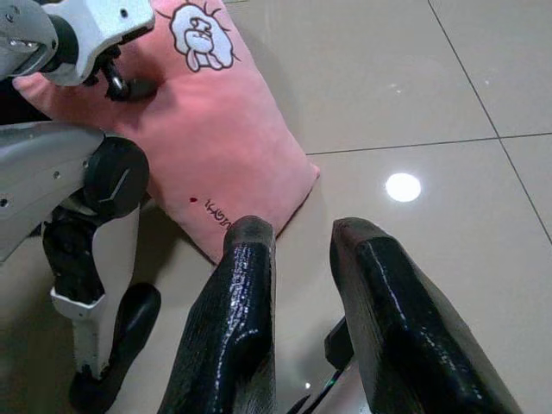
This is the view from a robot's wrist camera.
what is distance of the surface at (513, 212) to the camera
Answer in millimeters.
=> Roughly 588 mm.
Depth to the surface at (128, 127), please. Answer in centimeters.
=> 40.6 cm, roughly.
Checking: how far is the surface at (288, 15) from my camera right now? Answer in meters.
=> I'd say 0.861 m.
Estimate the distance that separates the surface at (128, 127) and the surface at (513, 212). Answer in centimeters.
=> Best guess: 60.9 cm.
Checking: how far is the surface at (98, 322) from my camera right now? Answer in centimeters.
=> Depth: 44.4 cm.
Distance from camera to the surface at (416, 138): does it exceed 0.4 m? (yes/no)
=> yes
